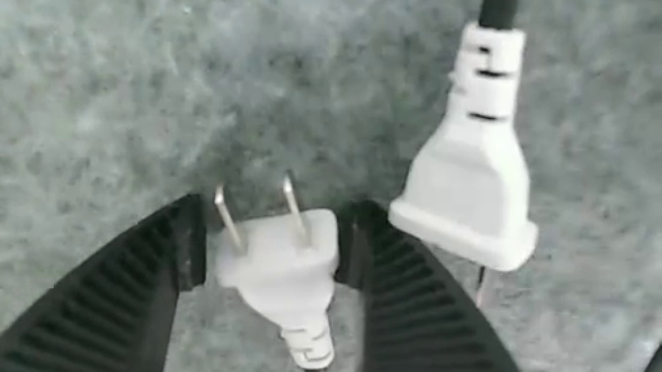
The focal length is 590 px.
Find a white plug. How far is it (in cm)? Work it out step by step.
Pixel: (278, 261)
Endpoints: (216, 273), (333, 271)
Apparent size = √((333 − 216)² + (273 − 271)²) = 117 px
Physical size ≈ 2.6 cm
Distance = focal length × physical size ÷ apparent size = 590 × 2.6 ÷ 117 = 13.1 cm
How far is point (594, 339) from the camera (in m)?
0.146
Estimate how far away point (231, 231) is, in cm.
12.4
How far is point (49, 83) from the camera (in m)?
0.116
